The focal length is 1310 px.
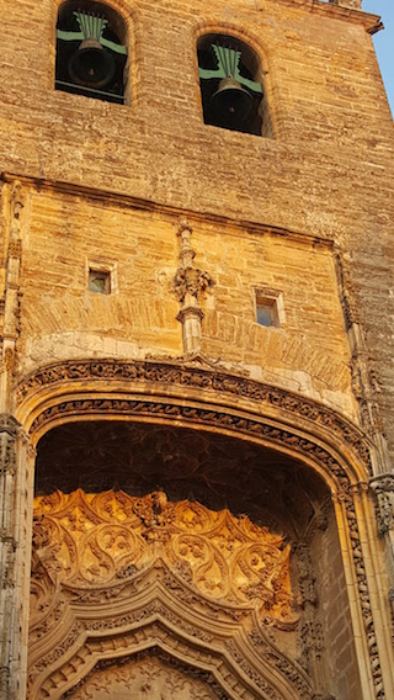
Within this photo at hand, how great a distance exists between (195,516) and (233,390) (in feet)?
4.69

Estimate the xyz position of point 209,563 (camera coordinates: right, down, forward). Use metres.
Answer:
(0.12, 2.02, 12.47)

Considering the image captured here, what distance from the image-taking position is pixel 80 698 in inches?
445

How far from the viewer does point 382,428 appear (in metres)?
12.4

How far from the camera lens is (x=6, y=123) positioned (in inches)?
538

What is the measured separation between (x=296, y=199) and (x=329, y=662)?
5218 millimetres

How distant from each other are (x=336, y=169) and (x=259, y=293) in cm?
275

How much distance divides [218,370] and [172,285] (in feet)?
3.66

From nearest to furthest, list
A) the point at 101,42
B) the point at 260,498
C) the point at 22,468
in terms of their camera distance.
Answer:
the point at 22,468, the point at 260,498, the point at 101,42

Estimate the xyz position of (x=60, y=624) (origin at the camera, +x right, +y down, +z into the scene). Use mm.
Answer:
(-1180, 2373, 11422)

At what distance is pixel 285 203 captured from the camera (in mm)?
14411

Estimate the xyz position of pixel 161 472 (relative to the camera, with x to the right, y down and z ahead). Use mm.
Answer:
(-339, 1178, 12684)

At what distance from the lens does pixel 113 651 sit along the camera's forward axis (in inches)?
454

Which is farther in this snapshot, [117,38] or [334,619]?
[117,38]

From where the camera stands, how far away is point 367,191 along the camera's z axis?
15.2 metres

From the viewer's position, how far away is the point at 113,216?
43.3 feet

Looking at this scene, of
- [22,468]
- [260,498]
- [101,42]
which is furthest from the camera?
[101,42]

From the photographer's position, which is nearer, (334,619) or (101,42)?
(334,619)

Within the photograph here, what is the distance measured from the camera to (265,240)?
13773 millimetres

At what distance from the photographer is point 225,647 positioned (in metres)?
11.9

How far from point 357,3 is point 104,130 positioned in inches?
229

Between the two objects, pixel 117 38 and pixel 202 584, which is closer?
pixel 202 584

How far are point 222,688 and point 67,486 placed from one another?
2.35m
